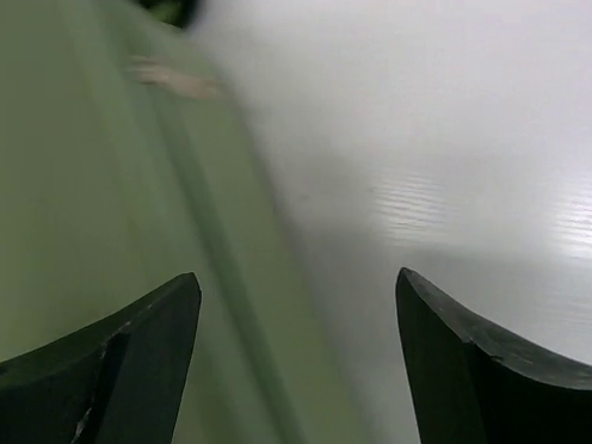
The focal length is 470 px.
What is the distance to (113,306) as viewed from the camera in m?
0.146

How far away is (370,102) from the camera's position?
29.7 cm

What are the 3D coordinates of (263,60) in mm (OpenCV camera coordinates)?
(-24, -114, 330)

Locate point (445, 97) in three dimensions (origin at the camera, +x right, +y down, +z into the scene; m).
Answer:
(0.089, -0.075, 0.277)

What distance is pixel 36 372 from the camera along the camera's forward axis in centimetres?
7.2

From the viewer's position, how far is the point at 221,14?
345mm

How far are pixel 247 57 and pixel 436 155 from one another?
0.152 meters

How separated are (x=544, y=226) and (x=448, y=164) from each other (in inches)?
2.51

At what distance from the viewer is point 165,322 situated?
114 mm

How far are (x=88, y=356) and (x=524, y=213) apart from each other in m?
0.242

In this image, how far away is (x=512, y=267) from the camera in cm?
26.1

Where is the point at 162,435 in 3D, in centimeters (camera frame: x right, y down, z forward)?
(-3.2, 5.0, 11.2)

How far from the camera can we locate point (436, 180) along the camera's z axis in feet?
0.916

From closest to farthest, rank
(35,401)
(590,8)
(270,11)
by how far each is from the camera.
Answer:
(35,401)
(590,8)
(270,11)

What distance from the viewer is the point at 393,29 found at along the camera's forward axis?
29.1 cm

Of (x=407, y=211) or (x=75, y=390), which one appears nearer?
(x=75, y=390)

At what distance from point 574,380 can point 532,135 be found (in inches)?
8.99

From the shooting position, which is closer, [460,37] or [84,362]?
[84,362]

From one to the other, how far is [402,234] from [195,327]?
0.177 meters

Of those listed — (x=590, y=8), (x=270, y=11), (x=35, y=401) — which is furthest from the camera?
(x=270, y=11)

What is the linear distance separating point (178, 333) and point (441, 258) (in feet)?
0.633

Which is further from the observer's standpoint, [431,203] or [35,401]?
[431,203]

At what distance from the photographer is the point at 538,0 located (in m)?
0.256
